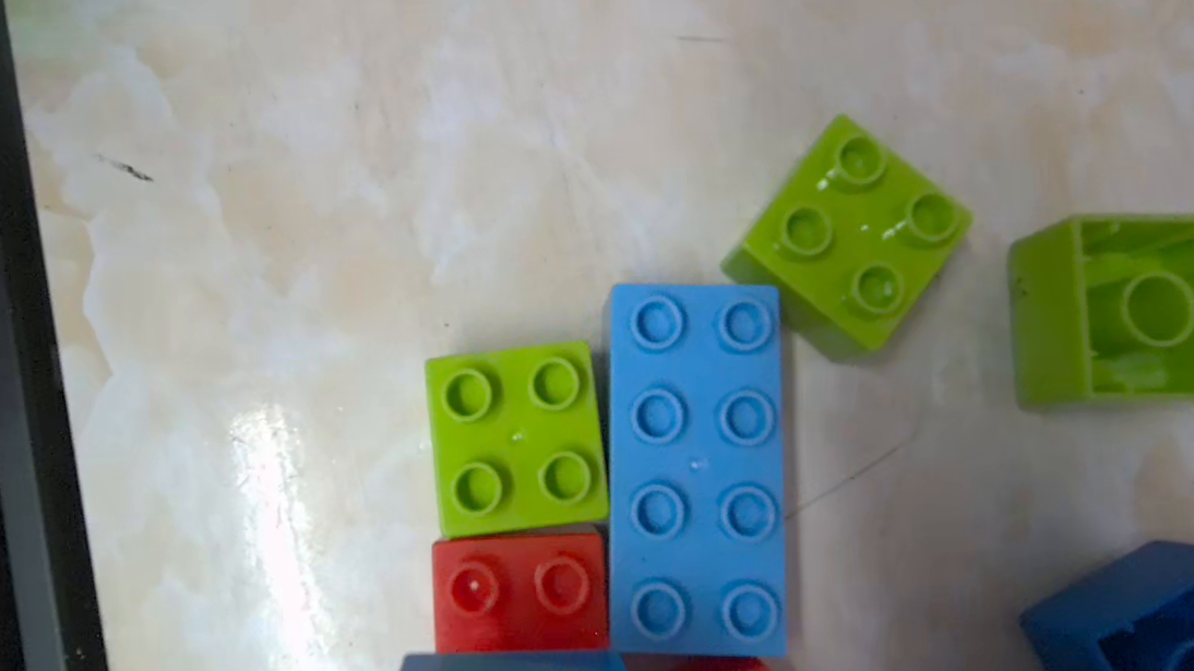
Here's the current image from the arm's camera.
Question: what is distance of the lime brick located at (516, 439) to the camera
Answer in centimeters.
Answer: 13.6cm from the camera.

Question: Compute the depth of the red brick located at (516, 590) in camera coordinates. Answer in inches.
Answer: The camera is 5.3in from the red brick located at (516, 590).

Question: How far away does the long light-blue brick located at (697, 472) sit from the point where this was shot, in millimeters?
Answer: 134mm, roughly.

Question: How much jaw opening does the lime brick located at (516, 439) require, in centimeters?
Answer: It measures about 3.1cm.

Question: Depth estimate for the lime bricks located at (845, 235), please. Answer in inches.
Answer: Somewhere near 5.5in.

